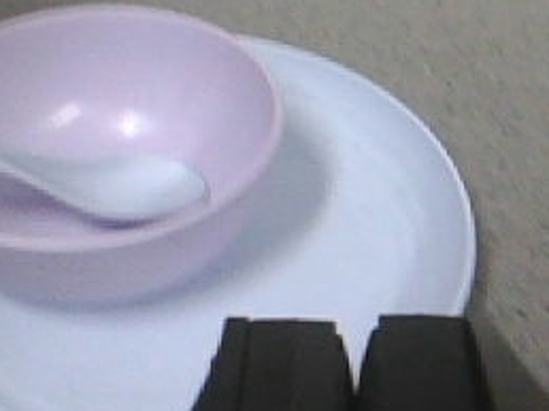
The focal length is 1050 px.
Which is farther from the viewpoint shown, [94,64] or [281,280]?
[94,64]

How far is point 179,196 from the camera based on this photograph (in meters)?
0.404

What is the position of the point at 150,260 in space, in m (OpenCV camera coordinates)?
(-0.038, 0.017, 0.328)

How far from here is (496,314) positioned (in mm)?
379

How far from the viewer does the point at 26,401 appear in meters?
0.340

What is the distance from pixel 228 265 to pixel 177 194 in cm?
3.7

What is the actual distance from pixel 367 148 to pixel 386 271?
2.40 inches

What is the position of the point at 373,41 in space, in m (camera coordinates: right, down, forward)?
(0.048, -0.080, 0.509)

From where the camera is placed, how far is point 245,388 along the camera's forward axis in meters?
0.097

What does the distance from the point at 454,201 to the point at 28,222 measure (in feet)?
0.509

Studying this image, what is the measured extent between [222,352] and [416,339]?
0.019 m

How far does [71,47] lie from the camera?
0.413 meters

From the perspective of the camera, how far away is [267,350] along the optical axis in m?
0.104

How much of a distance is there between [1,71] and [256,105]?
98 millimetres

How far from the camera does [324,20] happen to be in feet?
1.718

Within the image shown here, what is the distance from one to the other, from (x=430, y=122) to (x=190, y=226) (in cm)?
17.2

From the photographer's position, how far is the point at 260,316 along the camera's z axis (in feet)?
1.203

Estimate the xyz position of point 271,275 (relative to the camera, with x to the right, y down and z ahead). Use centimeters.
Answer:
(-0.1, 2.5, 38.3)

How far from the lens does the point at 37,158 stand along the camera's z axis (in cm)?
39.7
